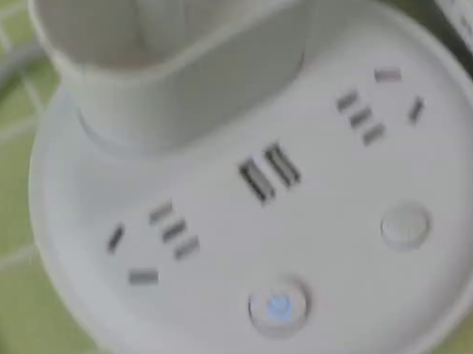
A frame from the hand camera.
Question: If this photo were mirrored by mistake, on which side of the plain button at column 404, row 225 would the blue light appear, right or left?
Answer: right

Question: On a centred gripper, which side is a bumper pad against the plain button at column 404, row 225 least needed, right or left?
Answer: left

